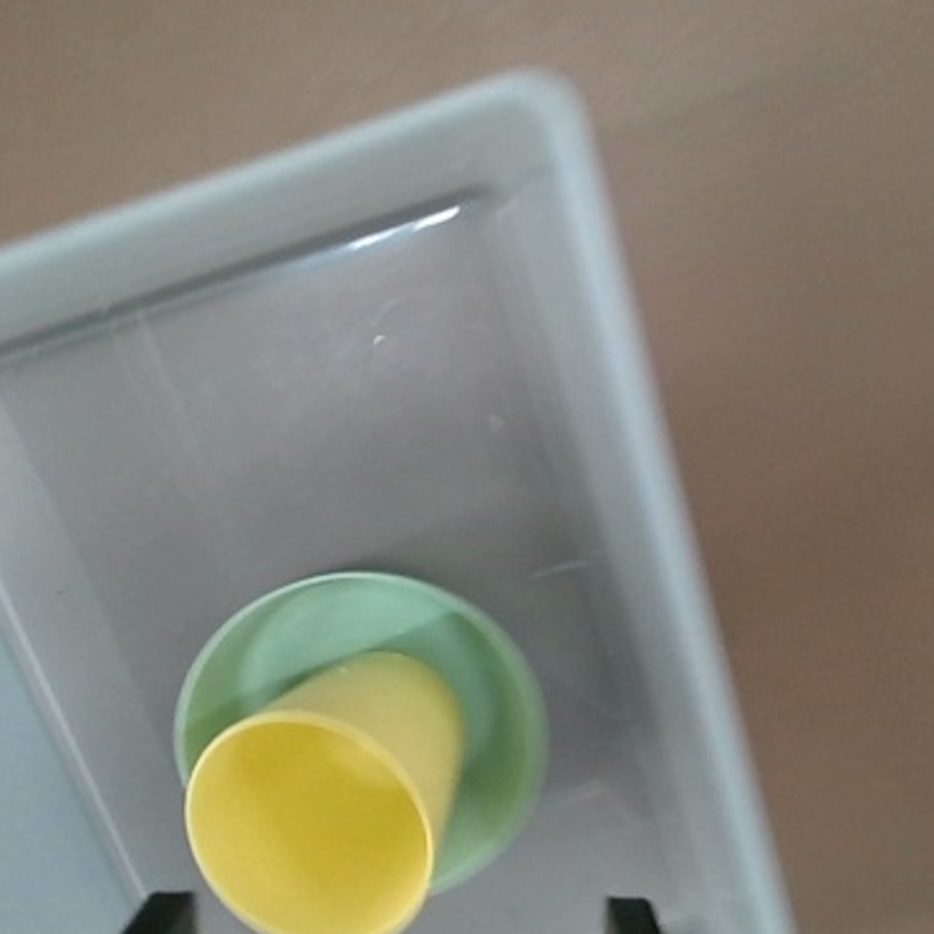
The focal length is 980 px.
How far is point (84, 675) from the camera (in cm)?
36.7
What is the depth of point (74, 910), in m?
0.36
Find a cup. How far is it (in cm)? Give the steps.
Position in the image: (316, 801)
Opposite edges: (199, 761), (442, 826)
Apparent size = √((442 − 199)² + (826 − 761)²) = 252 px
Actual size ≈ 7.0 cm
Depth = focal length × actual size ÷ apparent size = 980 × 7.0 ÷ 252 = 27.2 cm
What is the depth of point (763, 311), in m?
0.34
